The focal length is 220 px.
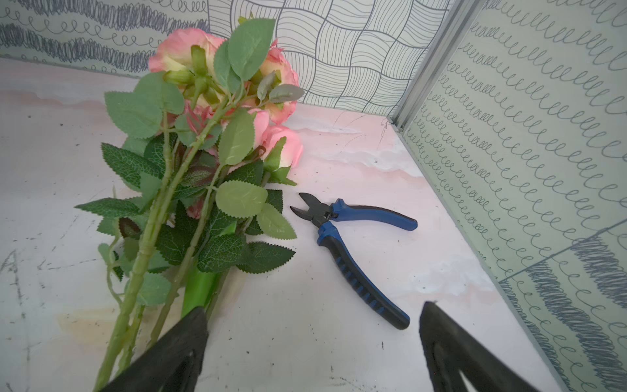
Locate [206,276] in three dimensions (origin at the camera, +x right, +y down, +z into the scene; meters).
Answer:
(-0.074, 0.057, 0.157)

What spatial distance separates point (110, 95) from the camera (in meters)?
0.158

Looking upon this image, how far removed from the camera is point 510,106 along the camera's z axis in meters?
0.311

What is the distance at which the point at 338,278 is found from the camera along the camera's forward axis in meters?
0.212

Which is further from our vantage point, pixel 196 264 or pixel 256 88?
pixel 256 88

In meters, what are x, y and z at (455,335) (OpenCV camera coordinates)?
(0.049, 0.045, 0.074)

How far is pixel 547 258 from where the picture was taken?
0.879ft

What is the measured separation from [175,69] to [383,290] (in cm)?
27.3

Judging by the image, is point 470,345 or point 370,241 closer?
point 470,345

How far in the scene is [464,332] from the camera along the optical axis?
75 millimetres

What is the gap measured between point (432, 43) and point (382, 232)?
36.3 centimetres

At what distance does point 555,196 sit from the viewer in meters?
0.262

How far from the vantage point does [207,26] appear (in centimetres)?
32.9

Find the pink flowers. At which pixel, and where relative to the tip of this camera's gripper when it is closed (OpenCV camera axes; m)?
[200,159], offset (-0.097, -0.077, 0.096)

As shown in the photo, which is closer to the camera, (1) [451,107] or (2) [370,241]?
(2) [370,241]

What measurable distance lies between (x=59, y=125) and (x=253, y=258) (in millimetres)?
262

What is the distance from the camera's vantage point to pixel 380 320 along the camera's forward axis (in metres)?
0.197

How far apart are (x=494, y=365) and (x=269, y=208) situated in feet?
0.629
